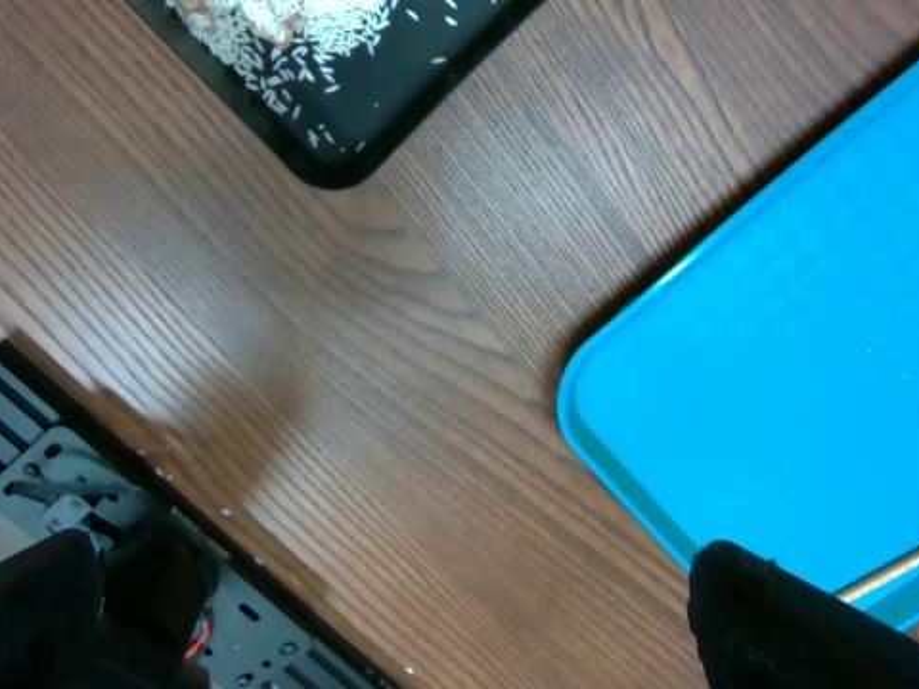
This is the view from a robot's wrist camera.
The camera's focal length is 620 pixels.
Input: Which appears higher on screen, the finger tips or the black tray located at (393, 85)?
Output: The black tray located at (393, 85).
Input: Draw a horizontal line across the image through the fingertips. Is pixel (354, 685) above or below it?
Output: Below.
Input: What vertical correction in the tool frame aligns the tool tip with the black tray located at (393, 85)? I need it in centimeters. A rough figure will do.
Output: Up 5 cm.
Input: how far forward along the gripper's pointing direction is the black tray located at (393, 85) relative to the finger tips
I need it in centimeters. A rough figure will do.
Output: Around 26 cm.
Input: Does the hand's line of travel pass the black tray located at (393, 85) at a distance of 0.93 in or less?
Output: No.
